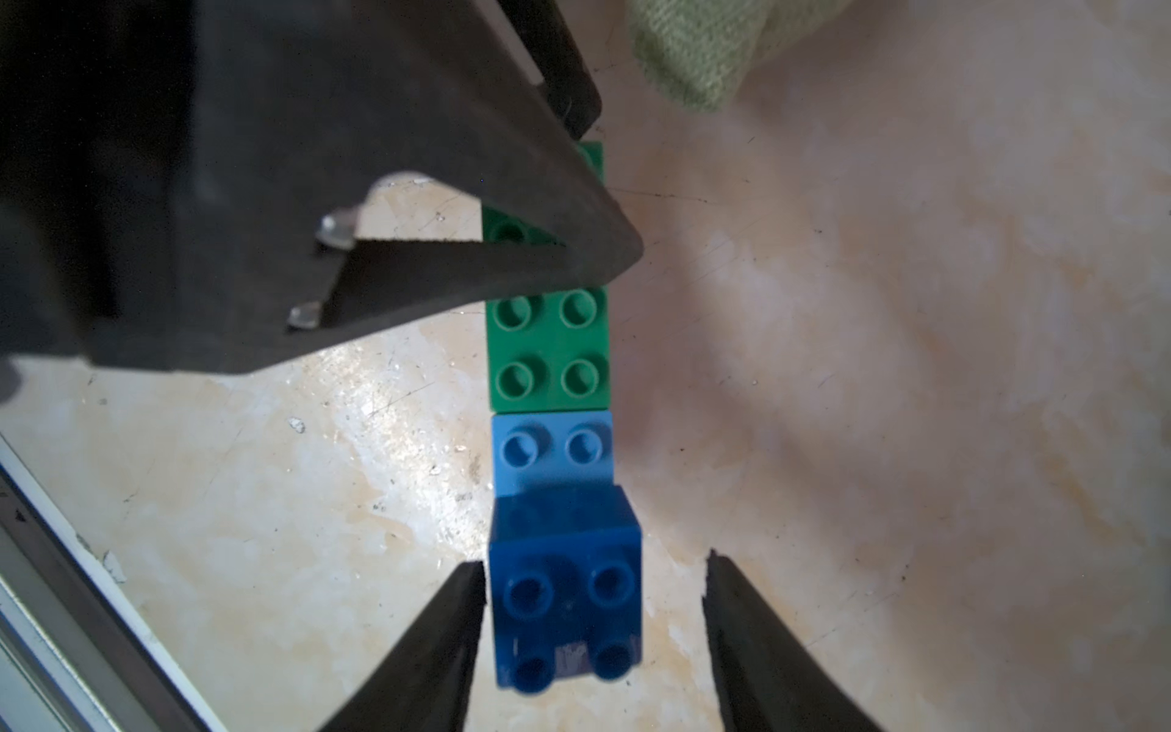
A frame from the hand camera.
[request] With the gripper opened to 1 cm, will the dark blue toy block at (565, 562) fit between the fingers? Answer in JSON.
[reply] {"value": false}
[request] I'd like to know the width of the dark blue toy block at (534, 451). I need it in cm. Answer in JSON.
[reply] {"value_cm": 1.8}
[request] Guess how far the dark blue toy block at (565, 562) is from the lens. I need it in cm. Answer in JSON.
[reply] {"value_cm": 9.0}
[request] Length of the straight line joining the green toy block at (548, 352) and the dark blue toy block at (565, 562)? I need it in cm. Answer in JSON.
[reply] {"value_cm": 4.7}
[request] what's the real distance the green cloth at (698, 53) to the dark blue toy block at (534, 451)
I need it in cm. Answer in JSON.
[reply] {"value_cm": 9.6}
